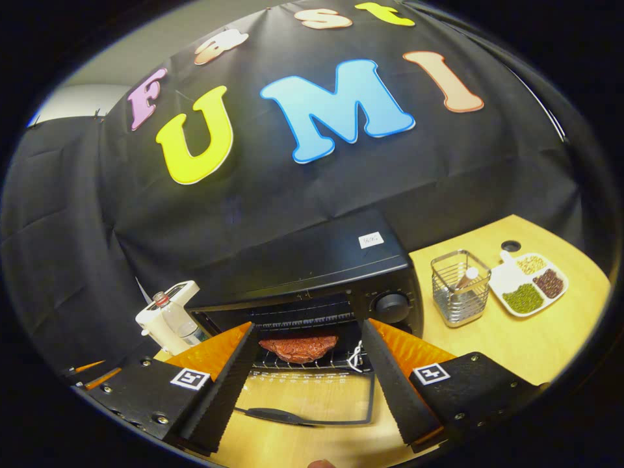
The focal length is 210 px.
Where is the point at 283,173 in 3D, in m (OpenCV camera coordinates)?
(-0.072, -0.178, 0.511)

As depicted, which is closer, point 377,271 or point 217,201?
point 377,271

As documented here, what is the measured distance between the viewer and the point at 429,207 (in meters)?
0.466

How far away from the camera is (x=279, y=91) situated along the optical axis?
43.1 centimetres

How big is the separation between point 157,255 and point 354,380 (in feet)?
2.590

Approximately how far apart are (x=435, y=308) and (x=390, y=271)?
0.219m

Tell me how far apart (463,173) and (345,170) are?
0.321 meters

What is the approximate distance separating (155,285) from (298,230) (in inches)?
27.24

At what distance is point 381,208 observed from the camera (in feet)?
1.621

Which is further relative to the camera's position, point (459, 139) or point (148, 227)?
point (148, 227)

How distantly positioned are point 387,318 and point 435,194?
418 mm

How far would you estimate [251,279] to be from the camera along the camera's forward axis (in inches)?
10.60

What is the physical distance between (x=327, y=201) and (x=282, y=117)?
281 millimetres

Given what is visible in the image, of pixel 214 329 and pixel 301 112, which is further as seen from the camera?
pixel 301 112

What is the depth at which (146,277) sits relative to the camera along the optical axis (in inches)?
26.36

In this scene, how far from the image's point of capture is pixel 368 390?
198 mm

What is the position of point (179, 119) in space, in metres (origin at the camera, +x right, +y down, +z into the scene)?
(-0.433, -0.439, 0.485)

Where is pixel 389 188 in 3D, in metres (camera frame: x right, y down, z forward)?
(0.190, -0.127, 0.473)

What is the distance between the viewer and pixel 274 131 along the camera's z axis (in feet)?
1.560

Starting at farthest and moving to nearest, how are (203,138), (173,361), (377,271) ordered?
(203,138) > (377,271) > (173,361)

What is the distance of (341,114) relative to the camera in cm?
43.1

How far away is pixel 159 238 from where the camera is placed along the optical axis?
0.616 m

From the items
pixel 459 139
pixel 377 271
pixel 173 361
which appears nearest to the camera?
pixel 173 361
